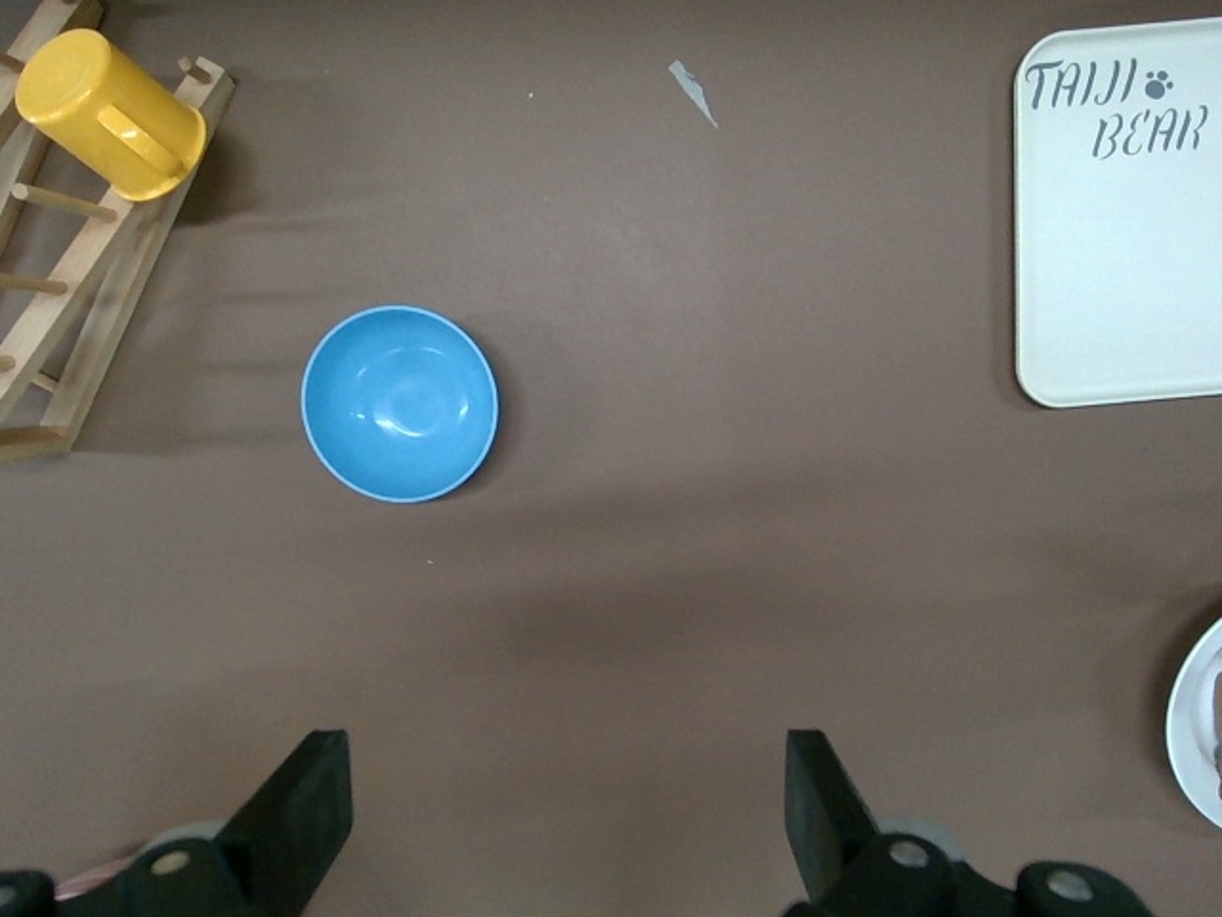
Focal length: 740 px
The width of the blue bowl at pixel [396, 386] is 5.3 inches.
The blue bowl at pixel [396, 386] is at a depth of 21.3 inches.
